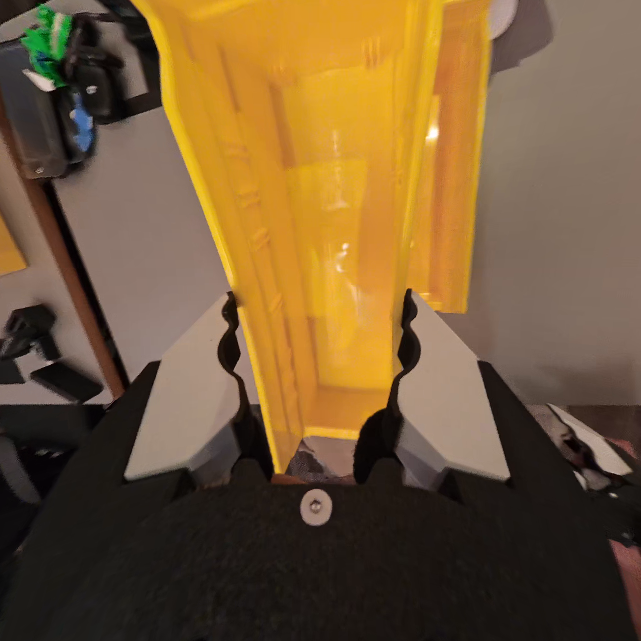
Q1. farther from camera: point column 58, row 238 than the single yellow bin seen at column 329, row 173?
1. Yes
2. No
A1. 1. Yes

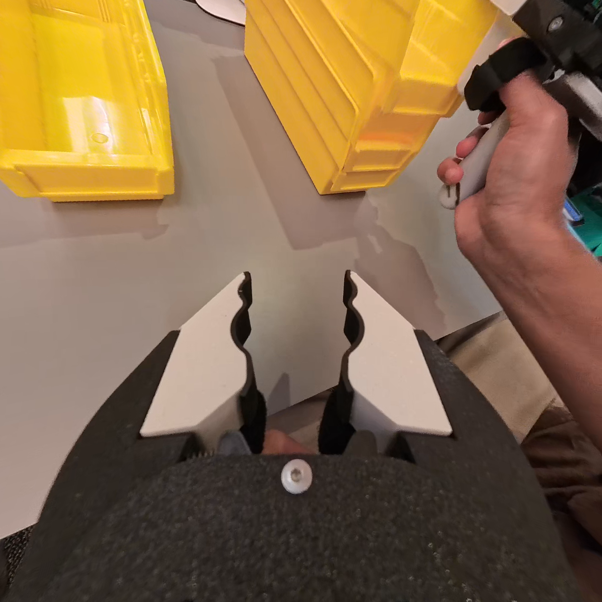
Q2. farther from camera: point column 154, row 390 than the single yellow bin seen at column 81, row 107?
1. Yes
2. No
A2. 2. No

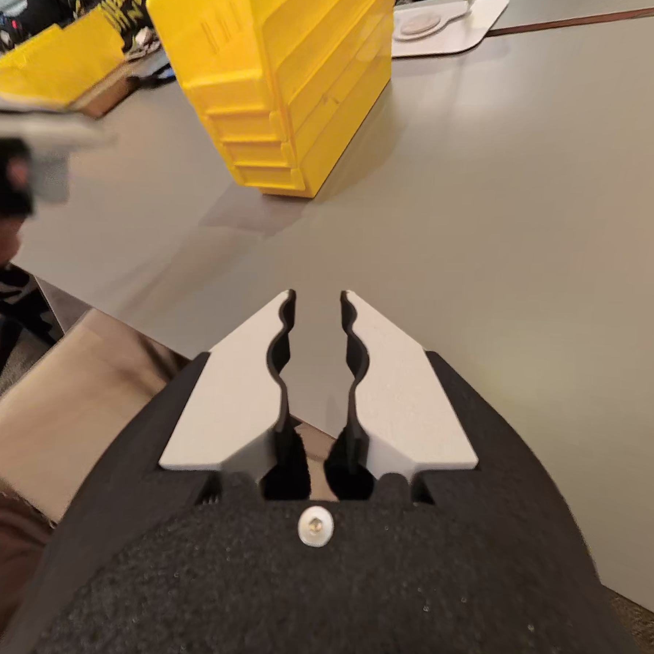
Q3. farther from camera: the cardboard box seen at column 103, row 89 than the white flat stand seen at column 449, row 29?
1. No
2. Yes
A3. 2. Yes

